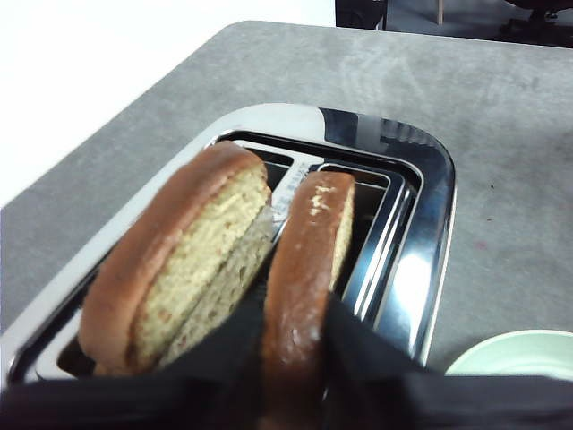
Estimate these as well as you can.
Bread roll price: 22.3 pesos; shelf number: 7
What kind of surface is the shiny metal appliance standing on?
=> A mottled grey tabletop
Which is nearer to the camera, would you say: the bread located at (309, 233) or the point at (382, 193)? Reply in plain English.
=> Of the bread located at (309, 233) and the point at (382, 193), the one in front from the camera's view is the bread located at (309, 233).
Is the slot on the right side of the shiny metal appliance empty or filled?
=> Partly filled
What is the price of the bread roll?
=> 22.3 pesos
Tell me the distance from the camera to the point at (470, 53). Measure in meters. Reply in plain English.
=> The point at (470, 53) is at a depth of 0.654 m.
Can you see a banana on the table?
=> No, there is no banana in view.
